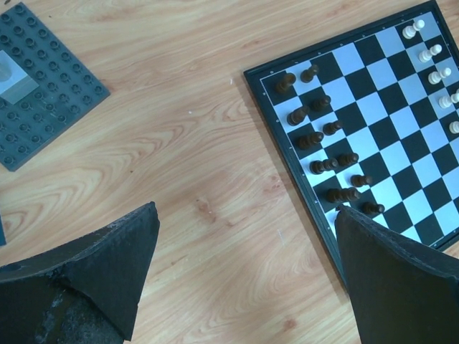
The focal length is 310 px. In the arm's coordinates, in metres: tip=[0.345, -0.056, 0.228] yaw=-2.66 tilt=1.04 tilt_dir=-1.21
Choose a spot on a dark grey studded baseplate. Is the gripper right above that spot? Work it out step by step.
Dark grey studded baseplate: at (14, 129)
Where the gripper would land: (209, 214)
Offset right in the picture ≈ -0.202 m
Offset up in the picture ≈ 0.084 m
Picture right, in the arm's axes = (cos(yaw), sin(yaw)) = (cos(-2.66), sin(-2.66)) = (-0.886, -0.463)
Picture up, in the arm's axes = (-sin(yaw), cos(yaw)) = (0.463, -0.886)
Move = offset right · picture right + offset up · picture up = -0.202 · (-0.886, -0.463) + 0.084 · (0.463, -0.886) = (0.218, 0.019) m
Target = tip + move = (0.345, -0.056) + (0.218, 0.019) = (0.563, -0.037) m
Distance to move = √(0.218² + 0.019²) = 0.219 m
Lined up (within 0.02 m)? 0.219 ≥ 0.02, so no
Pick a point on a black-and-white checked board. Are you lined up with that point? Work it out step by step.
Black-and-white checked board: at (437, 191)
Where the gripper would land: (209, 214)
Offset right in the picture ≈ 0.302 m
Offset up in the picture ≈ 0.033 m
Picture right, in the arm's axes = (cos(yaw), sin(yaw)) = (cos(-2.66), sin(-2.66)) = (-0.886, -0.463)
Picture up, in the arm's axes = (-sin(yaw), cos(yaw)) = (0.463, -0.886)
Move = offset right · picture right + offset up · picture up = 0.302 · (-0.886, -0.463) + 0.033 · (0.463, -0.886) = (-0.252, -0.169) m
Target = tip + move = (0.345, -0.056) + (-0.252, -0.169) = (0.093, -0.225) m
Distance to move = √((-0.252)² + (-0.169)²) = 0.303 m
Lined up (within 0.02 m)? 0.303 ≥ 0.02, so no
